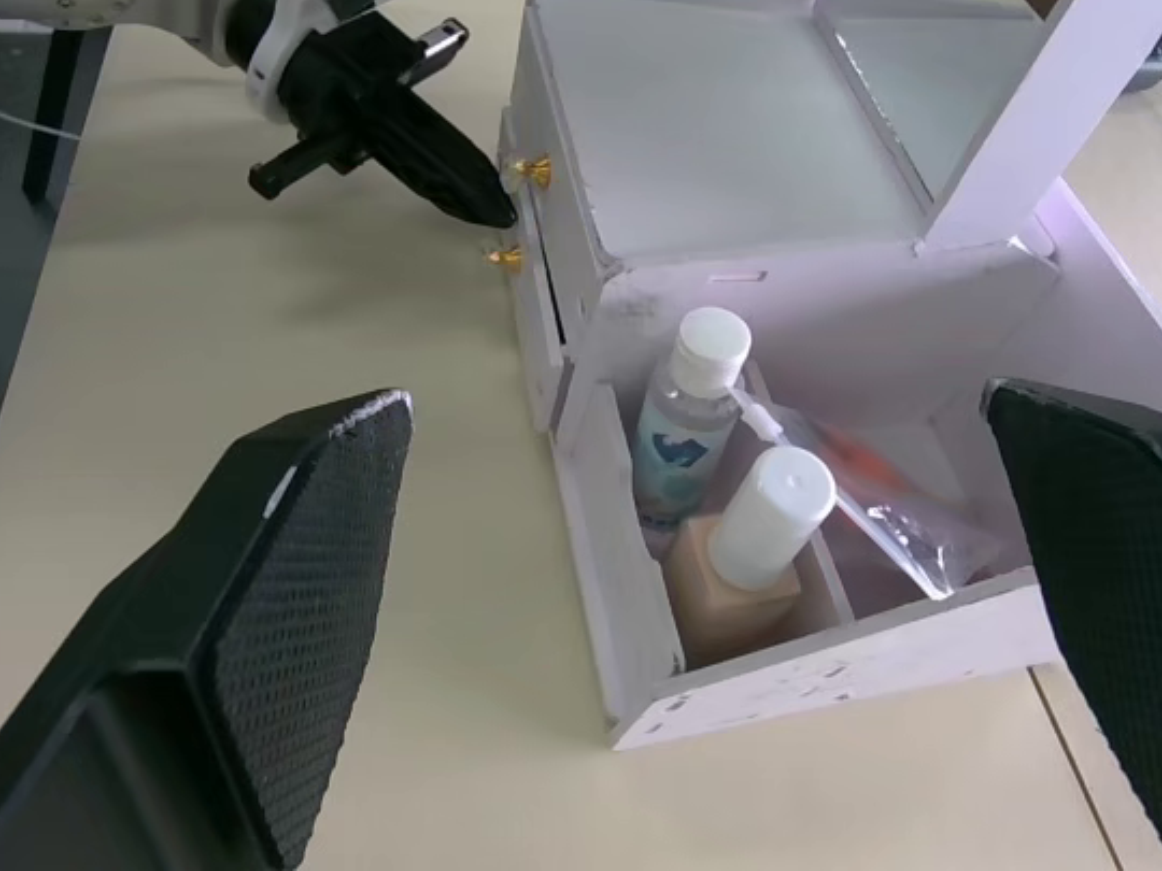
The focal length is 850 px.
width of the white cap at (784, 495) in scene (m): 0.023
distance from camera to the beige bottle (m): 0.250
